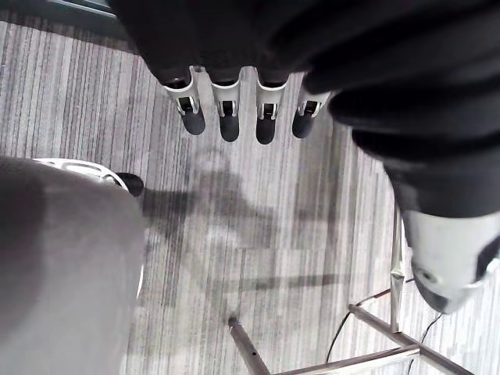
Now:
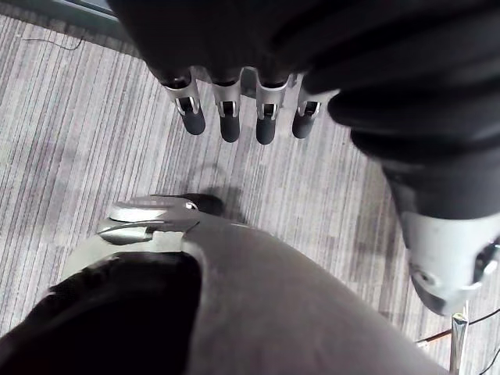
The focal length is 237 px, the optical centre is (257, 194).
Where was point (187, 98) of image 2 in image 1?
on the gripper
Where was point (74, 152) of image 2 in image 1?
out of view
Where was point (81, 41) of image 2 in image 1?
out of view
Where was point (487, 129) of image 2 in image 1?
on the gripper
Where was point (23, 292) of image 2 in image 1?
out of view
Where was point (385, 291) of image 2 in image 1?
[329, 255]
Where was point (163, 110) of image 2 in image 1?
[57, 85]
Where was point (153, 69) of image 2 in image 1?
on the gripper
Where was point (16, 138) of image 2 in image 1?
out of view
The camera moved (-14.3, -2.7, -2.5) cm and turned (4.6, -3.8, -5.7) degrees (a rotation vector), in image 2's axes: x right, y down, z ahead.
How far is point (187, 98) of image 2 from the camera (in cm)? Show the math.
Same point in image 1: it moves with the camera, so can't triangulate
Depth by eye ≈ 13.1 cm
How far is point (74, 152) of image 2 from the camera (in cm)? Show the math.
Same point in image 1: out of view, so can't triangulate
Depth by eye ≈ 53.1 cm
